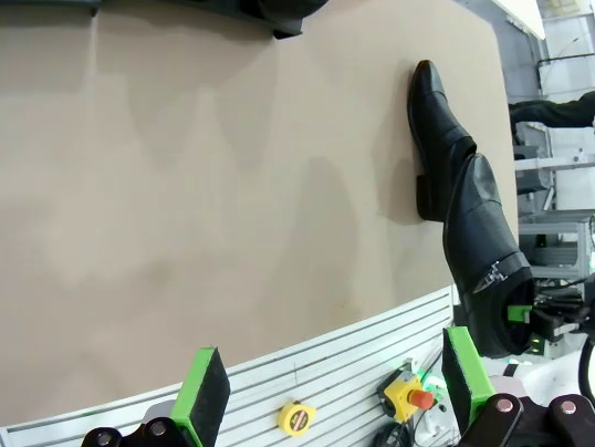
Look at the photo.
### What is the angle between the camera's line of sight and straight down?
~36°

